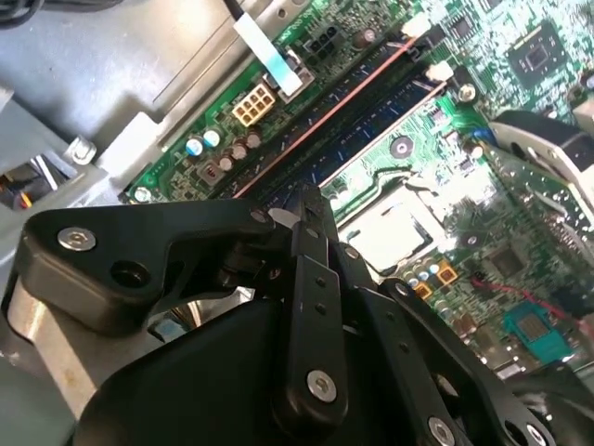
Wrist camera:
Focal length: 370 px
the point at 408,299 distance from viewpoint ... 111mm.
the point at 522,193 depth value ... 178mm.
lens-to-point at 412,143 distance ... 188mm.
